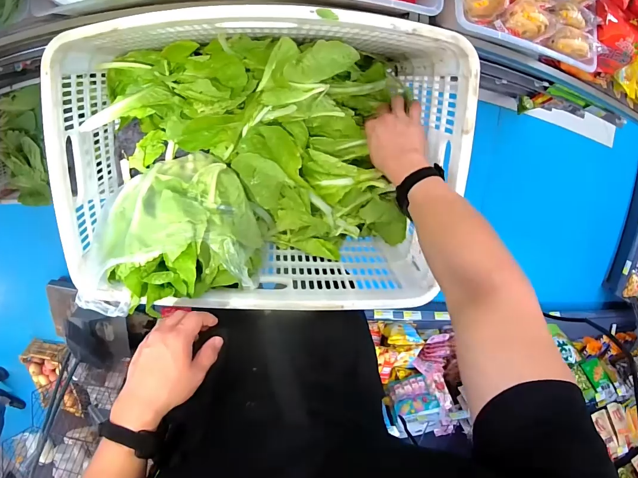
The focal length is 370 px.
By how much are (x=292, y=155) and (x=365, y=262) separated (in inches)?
9.62

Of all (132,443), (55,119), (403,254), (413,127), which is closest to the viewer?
(132,443)

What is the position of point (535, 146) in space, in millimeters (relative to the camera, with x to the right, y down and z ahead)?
(1004, -432, 1425)

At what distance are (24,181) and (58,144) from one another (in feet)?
2.673

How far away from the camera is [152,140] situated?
0.593 metres

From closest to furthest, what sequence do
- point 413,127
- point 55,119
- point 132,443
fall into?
1. point 132,443
2. point 55,119
3. point 413,127

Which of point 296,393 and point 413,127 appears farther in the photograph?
point 413,127

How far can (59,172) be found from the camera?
42.7cm

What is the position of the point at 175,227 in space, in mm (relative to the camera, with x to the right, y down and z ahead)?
(-210, -18, 505)

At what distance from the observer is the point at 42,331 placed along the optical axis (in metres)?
1.548

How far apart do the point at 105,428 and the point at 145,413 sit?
62 millimetres

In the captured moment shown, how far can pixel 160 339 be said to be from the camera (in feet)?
1.281

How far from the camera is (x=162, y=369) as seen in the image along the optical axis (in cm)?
36.9

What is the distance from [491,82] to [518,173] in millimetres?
665

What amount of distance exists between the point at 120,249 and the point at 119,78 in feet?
1.104

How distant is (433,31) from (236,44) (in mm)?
313

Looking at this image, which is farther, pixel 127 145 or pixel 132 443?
pixel 127 145

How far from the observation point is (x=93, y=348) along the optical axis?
1.315m

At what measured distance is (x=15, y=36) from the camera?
1.731ft

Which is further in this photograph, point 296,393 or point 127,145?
point 127,145

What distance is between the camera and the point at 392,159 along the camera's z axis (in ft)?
1.791

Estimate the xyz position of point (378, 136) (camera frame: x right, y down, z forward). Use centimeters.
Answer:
(9.7, -16.4, 56.2)

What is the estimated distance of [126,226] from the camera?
52.9cm
